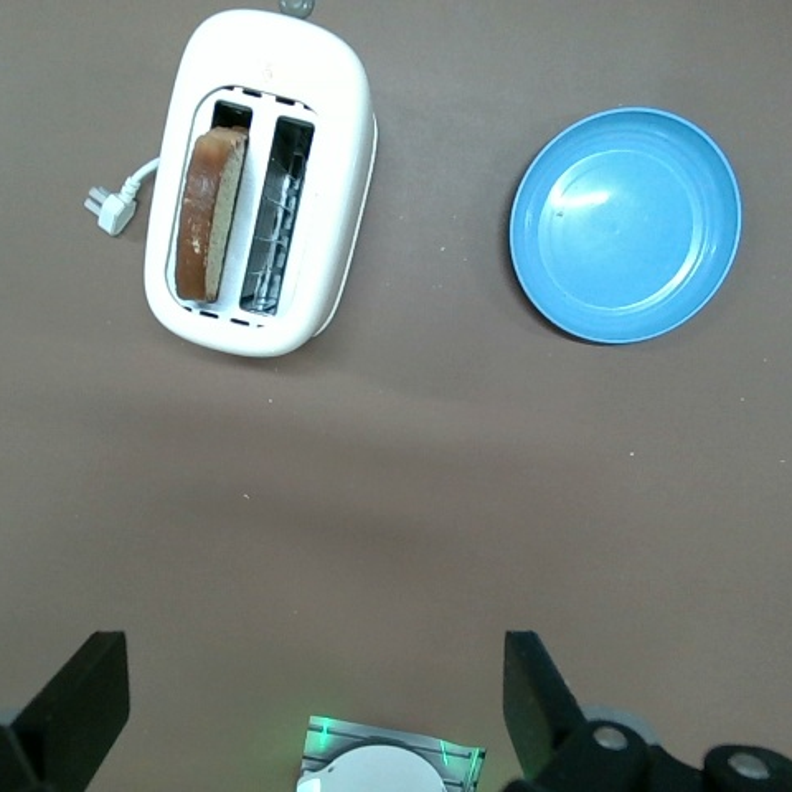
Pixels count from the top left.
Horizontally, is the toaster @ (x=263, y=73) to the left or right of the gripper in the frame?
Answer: left
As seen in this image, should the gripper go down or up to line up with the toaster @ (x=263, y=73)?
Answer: up
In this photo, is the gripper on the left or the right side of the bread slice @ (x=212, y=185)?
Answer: right
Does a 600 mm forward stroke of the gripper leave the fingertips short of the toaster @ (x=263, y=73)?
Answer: No.
